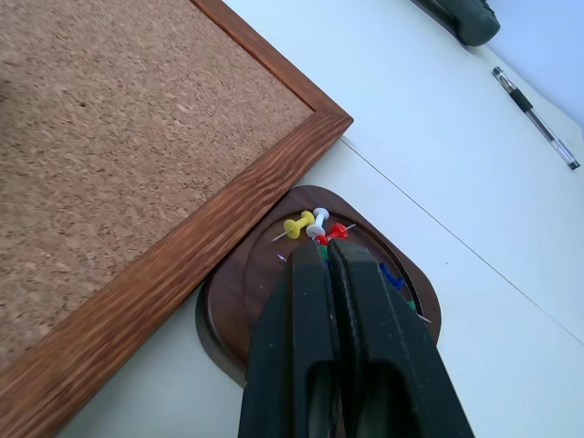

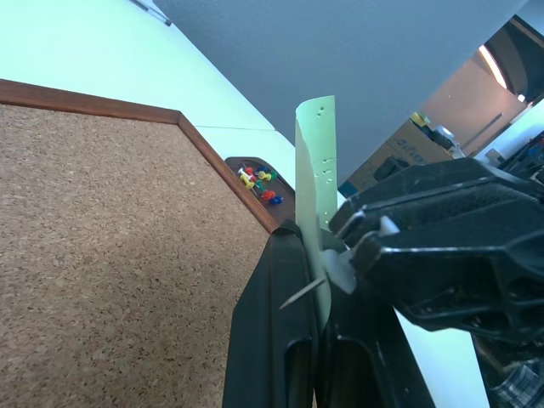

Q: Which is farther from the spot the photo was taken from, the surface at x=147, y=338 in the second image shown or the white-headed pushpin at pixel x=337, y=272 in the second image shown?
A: The surface at x=147, y=338 in the second image shown
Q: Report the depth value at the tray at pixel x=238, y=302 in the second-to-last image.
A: 0.117 meters
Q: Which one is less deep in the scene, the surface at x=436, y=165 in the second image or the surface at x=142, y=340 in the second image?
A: The surface at x=436, y=165 in the second image
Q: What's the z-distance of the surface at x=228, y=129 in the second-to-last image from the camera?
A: 0.154 meters
